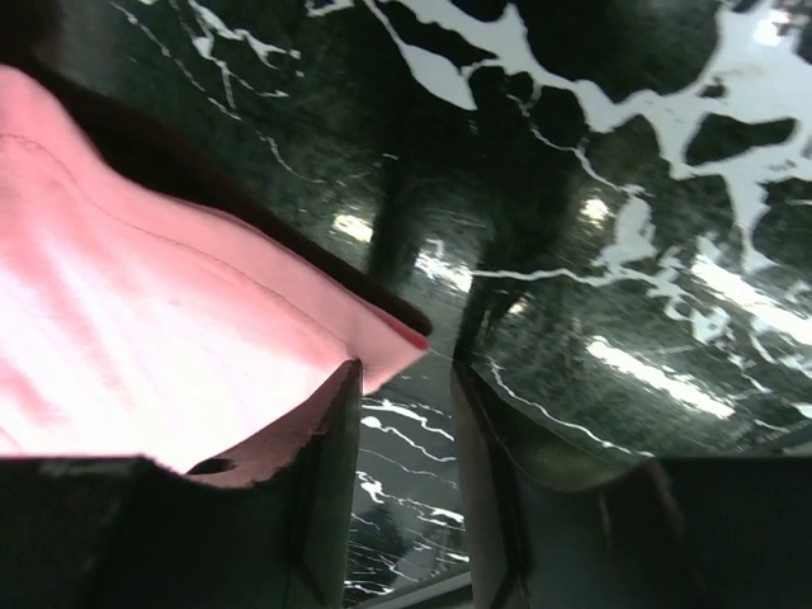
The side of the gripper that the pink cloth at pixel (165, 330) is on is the left.
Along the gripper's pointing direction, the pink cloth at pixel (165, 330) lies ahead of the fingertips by 1.2 centimetres.
